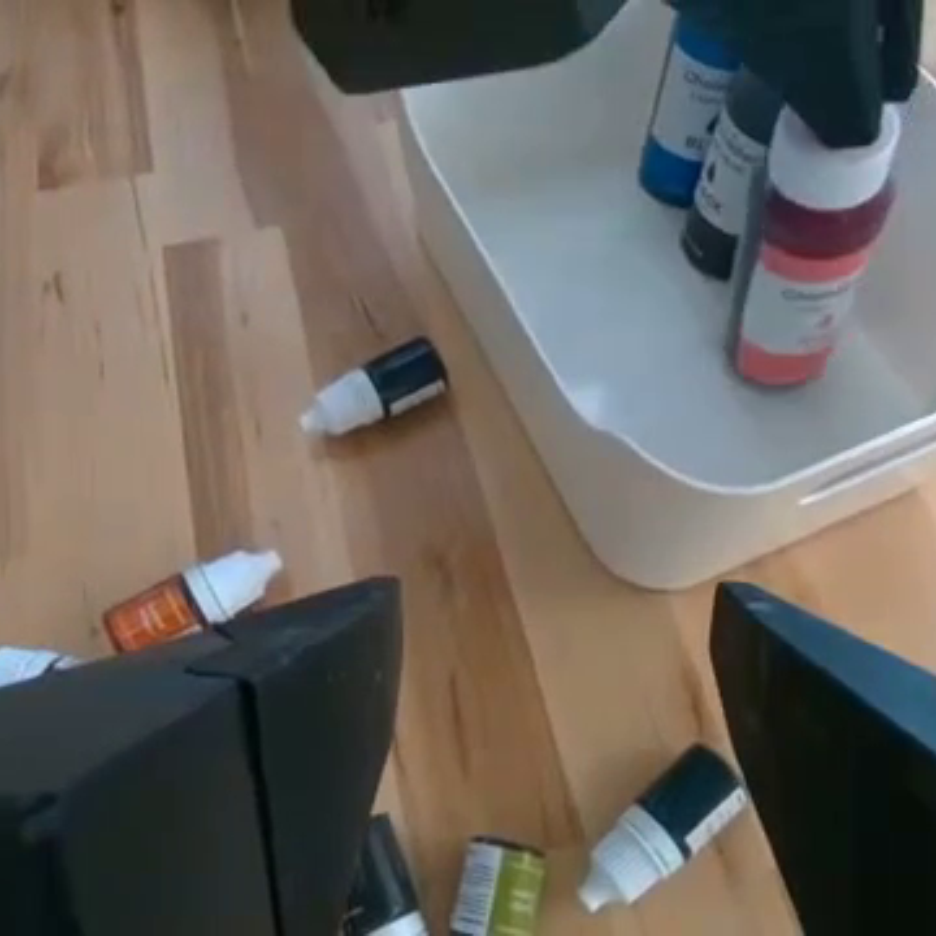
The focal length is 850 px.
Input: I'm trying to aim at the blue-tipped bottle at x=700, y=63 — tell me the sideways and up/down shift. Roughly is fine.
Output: Move 6 centimeters right and 8 centimeters up.
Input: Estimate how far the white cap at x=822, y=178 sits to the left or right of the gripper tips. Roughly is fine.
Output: Roughly 7 centimeters right.
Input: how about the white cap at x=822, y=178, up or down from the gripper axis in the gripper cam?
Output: Nudge it up.
